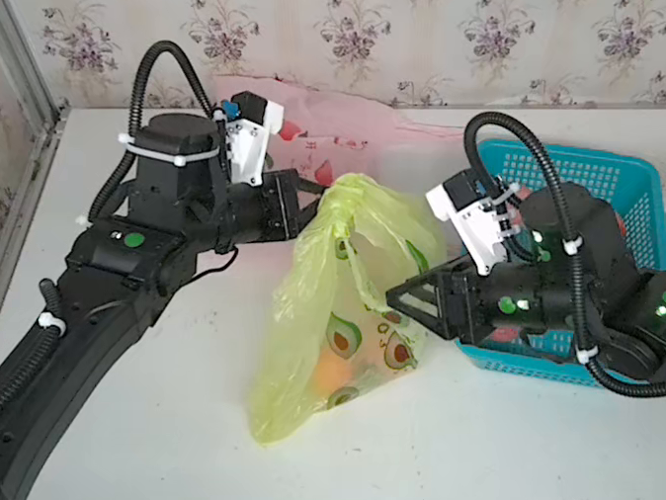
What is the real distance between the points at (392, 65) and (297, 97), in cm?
16.7
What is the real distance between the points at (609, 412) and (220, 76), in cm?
77.0
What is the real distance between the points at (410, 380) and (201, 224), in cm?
40.0
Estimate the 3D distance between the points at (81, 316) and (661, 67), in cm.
103.5
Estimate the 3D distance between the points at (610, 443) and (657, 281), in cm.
40.8
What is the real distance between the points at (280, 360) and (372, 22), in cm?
58.4
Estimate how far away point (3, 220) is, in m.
1.12
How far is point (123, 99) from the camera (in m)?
1.23
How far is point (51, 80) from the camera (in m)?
1.20
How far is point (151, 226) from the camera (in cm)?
60.0
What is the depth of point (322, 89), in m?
1.22
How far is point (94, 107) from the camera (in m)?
1.23
